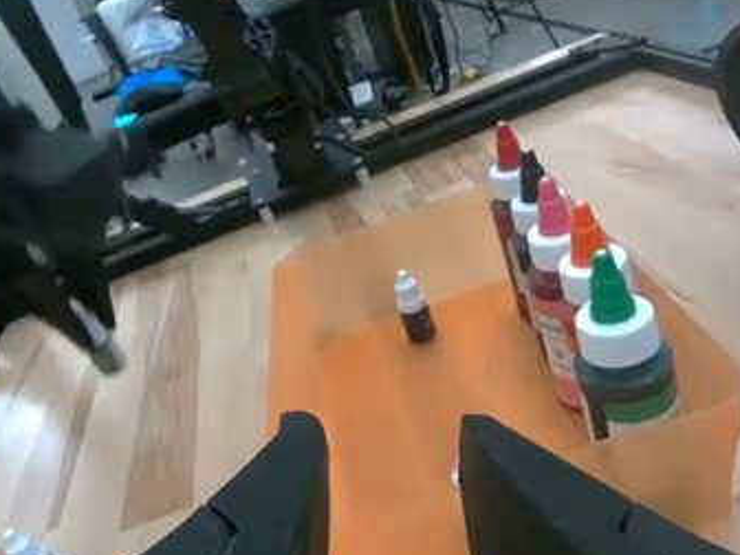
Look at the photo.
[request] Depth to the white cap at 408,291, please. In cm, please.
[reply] 43.8 centimeters, roughly.
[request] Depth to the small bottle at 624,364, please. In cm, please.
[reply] 24.8 centimeters, roughly.
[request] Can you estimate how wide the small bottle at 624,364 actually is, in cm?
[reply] roughly 2.7 centimeters
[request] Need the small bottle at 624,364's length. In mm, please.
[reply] Around 65 millimeters, longest side.
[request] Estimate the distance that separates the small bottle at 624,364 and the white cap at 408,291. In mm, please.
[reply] Somewhere around 200 millimeters.
